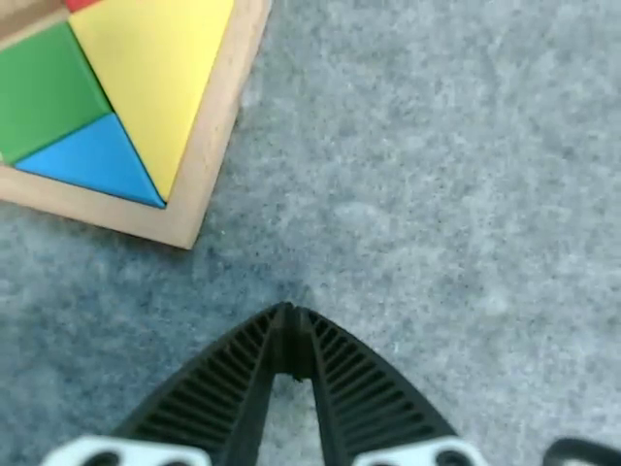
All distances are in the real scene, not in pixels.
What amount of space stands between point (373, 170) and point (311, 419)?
7.7 centimetres

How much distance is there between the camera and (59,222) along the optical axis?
0.133 metres

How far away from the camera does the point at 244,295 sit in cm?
13.1

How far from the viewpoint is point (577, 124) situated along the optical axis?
0.465 ft

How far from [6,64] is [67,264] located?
0.063m

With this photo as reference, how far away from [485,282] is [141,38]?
5.02 inches

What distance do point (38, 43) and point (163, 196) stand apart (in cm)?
6.1

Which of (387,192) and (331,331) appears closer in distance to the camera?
(331,331)

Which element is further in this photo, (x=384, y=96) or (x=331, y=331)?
(x=384, y=96)

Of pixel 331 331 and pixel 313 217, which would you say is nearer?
pixel 331 331

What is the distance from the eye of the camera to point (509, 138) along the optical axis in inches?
5.54

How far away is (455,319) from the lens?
5.15 inches

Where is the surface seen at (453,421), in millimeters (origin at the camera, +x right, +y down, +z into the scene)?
(38, 54, 126)

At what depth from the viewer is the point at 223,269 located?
0.433 feet

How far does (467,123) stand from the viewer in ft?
0.463

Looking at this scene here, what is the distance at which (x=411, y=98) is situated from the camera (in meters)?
0.142

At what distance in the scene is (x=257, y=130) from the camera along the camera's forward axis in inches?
5.48

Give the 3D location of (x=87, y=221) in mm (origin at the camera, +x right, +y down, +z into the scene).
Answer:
(-68, -3, 128)

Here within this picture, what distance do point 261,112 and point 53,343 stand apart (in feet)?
0.304

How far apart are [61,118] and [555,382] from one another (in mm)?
163

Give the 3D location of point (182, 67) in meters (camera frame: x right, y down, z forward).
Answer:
(-0.042, -0.050, 0.132)
